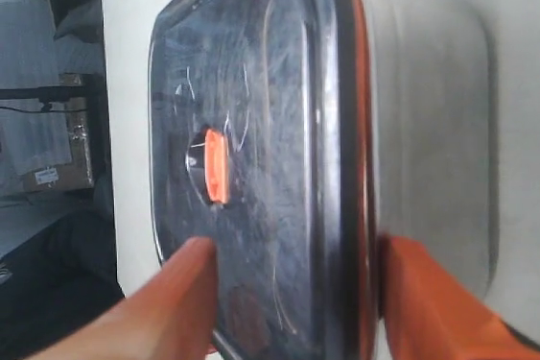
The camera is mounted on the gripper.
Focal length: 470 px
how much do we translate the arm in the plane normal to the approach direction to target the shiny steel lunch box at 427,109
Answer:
right 37 mm; up 33 mm
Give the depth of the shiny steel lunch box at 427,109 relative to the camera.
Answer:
~142 mm
